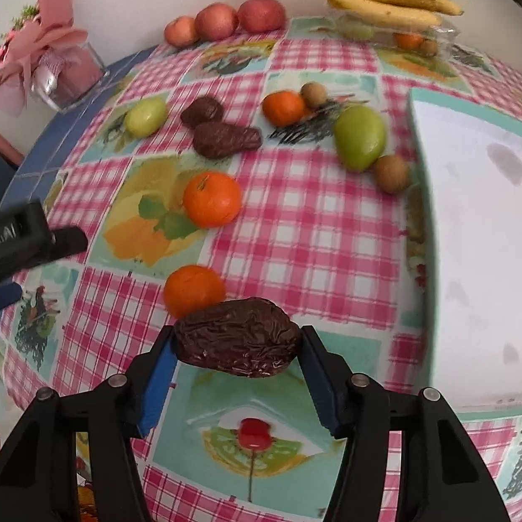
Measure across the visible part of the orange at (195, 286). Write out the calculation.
Real span ≈ 3.6 cm
Edges: (162, 299), (220, 277)
Apparent span = √((220 - 162)² + (299 - 277)²) = 62 px
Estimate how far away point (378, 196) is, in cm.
14.8
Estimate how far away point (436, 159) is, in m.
0.138
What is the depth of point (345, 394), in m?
0.067
